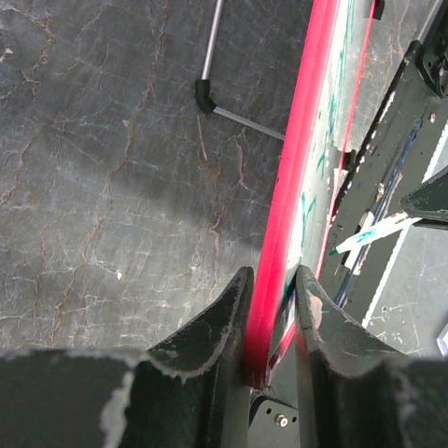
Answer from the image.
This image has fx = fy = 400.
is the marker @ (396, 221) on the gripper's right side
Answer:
yes
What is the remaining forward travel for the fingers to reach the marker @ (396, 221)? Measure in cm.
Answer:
7.8 cm
